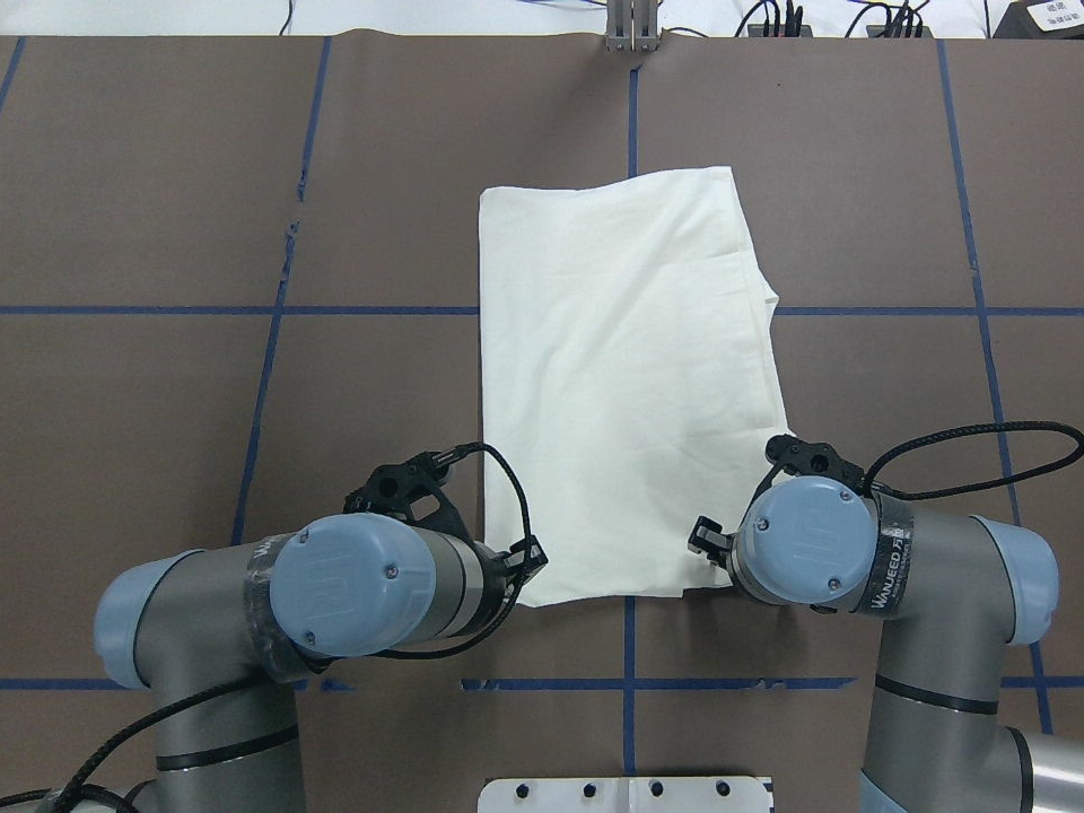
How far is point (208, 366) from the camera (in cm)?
86.7
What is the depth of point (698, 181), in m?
0.948
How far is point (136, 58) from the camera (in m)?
1.024
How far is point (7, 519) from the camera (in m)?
0.803
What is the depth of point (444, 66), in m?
1.022
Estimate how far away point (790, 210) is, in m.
0.946
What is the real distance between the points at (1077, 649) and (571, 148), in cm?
79.0
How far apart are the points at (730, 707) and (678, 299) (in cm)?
43.5
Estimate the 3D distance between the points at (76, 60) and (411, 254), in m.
0.547
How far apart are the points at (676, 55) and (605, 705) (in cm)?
79.3
